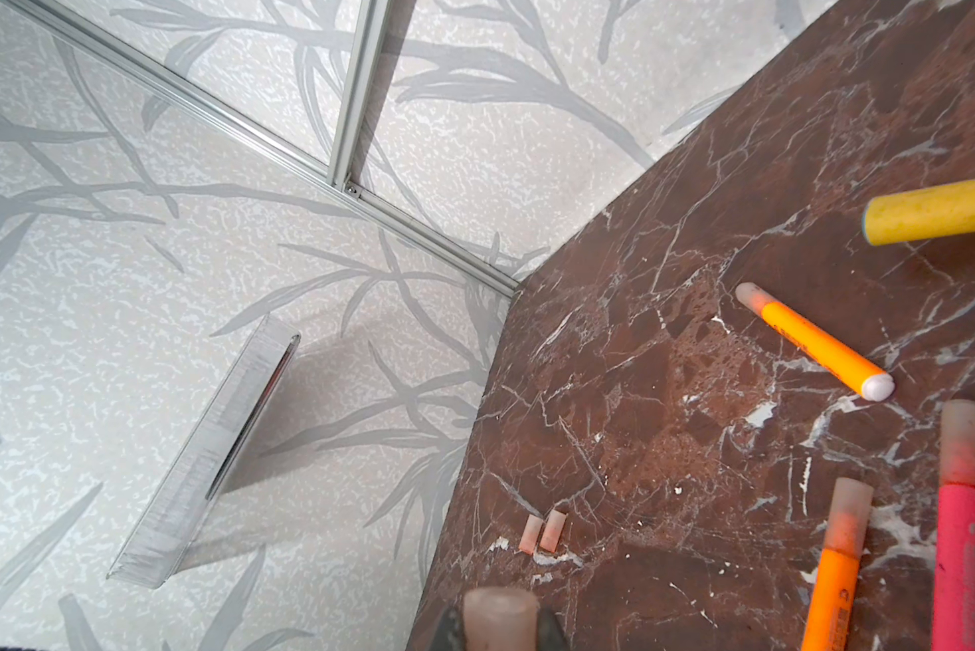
Scanning this photo from top to bottom, which do you reach first, the pink pen @ [962, 563] or the orange pen @ [834, 356]?
(A) the orange pen (B) the pink pen
-> (A) the orange pen
Gripper's leading side when heading for the orange pen @ [834, 356], camera view: left or right?
(A) left (B) right
-> (B) right
If the translucent pen cap @ [851, 494] were slid right in the camera's view with the gripper held still, would the two get closer?
(A) no (B) yes
-> (A) no
A scanner reads this picture one horizontal line at a time, beginning with the bottom line. Which of the translucent pen cap @ [851, 494] or the orange pen @ [834, 356] does it reach first?
(A) the orange pen (B) the translucent pen cap
-> (B) the translucent pen cap
